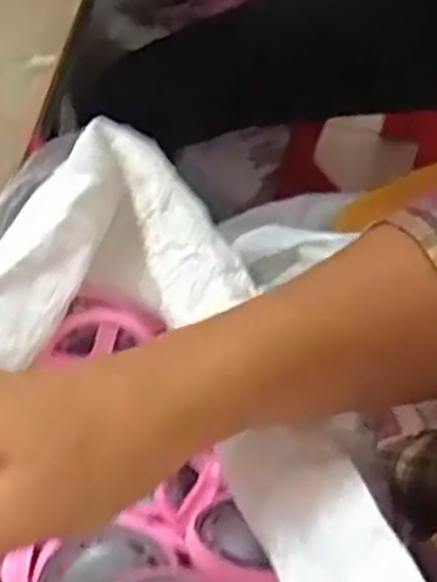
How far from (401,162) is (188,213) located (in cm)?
115.9

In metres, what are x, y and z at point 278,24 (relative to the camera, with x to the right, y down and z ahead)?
(0.062, -0.274, 0.819)

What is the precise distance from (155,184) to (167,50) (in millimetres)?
533

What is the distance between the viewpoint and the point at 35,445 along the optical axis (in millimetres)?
238

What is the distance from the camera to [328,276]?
299mm

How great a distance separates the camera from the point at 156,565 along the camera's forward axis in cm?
35.4

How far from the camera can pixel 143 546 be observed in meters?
0.36

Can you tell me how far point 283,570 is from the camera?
0.939 ft

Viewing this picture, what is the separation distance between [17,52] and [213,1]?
73.3 cm

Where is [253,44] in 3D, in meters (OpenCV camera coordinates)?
(0.038, -0.262, 0.847)

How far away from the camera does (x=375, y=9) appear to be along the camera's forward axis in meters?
0.76

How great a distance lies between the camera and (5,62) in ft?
1.83

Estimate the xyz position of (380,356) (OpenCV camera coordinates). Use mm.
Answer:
(59, 23, 292)

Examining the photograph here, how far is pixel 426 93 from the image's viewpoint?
33.72 inches

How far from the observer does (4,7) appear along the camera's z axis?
59.3cm

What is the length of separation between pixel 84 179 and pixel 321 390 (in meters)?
0.18

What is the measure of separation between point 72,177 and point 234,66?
519mm
